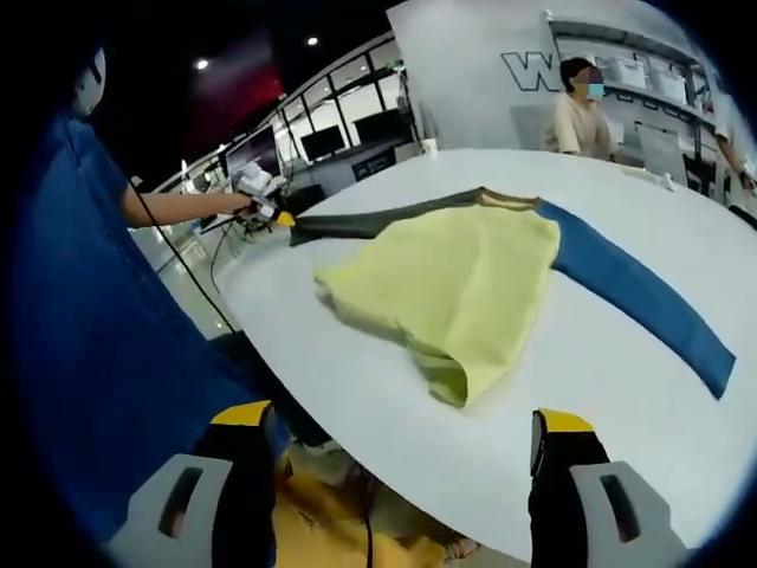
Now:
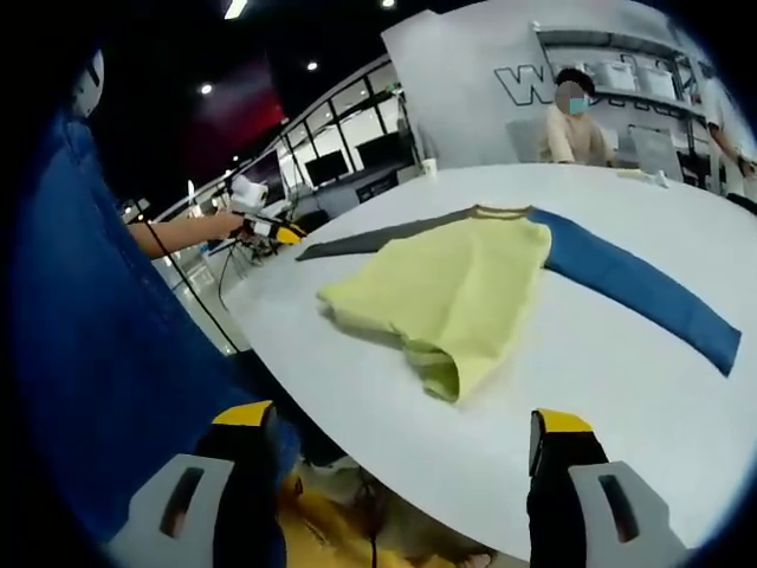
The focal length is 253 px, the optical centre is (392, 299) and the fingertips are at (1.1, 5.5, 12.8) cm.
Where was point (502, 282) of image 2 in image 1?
[510, 280]
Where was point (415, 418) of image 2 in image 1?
[421, 422]
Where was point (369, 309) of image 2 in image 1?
[371, 301]
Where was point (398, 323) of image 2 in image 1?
[403, 321]
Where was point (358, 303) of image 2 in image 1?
[359, 293]
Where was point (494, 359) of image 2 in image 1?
[502, 366]
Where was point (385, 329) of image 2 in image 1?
[388, 325]
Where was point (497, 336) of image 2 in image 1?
[504, 341]
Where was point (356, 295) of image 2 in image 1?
[356, 283]
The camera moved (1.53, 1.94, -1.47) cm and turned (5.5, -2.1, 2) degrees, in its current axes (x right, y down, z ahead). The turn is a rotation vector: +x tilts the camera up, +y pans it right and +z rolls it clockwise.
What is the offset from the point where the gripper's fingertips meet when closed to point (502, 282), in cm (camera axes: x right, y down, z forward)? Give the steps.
Match in image 1: (510, 280)
Lens distortion: too large to triangulate
Estimated depth ≈ 29.0 cm
Right of the camera ≈ 13.4 cm
Down from the camera ≈ -2.1 cm
Offset = (right, down, depth) - fingertips = (13.4, -2.1, 29.0) - (1.1, 5.5, 12.8) = (12.3, -7.6, 16.2) cm
Between the fingers? no
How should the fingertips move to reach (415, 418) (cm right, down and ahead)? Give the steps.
Match in image 1: (421, 422)
Lens distortion: small
With the camera's turn undone = (421, 422) rotated by (-5.5, 2.1, -2) degrees = (437, 453)
Disparity in y = 453 - 418 = 35 px
Pixels from centre = 453 - 299 = 154 px
Depth = (focal length · move down - pixels from centre · move ahead) / disparity = (253 · 1.94 - 154 · (-1.47)) / 35 = (490.82 - (-226.38)) / 35 = 717.2 / 35 = 20.5 cm
Right of the camera ≈ 2.0 cm
Down from the camera ≈ 10.5 cm
Offset = (right, down, depth) - fingertips = (2.0, 10.5, 20.5) - (1.1, 5.5, 12.8) = (0.9, 5.0, 7.7) cm
Between the fingers? no
